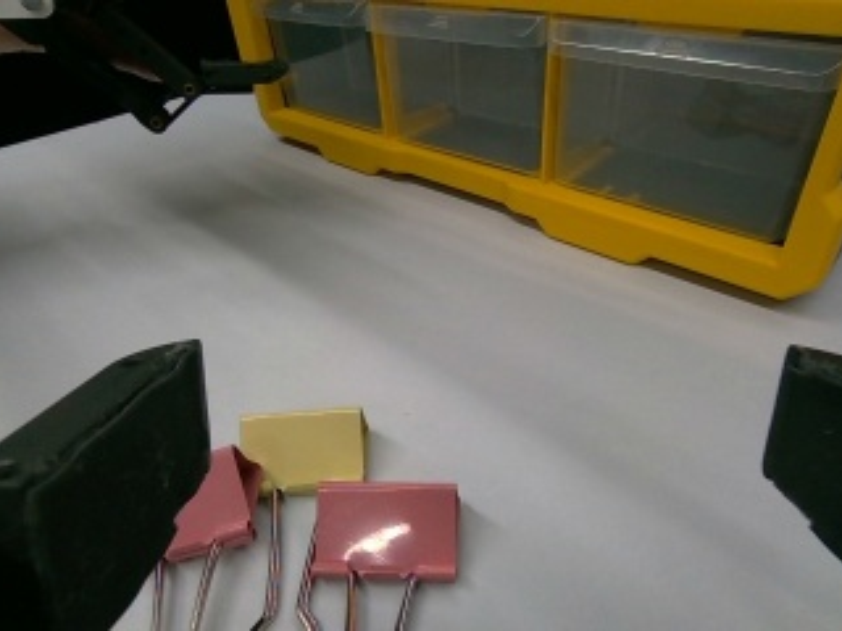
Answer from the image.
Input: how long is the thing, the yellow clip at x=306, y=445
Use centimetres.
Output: 3.8
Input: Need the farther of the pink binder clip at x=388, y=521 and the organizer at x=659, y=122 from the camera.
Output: organizer
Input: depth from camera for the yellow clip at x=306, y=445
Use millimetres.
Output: 190
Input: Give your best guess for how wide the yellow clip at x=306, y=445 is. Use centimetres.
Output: 2.6
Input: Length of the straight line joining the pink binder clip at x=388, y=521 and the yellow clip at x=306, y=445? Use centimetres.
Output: 4.1
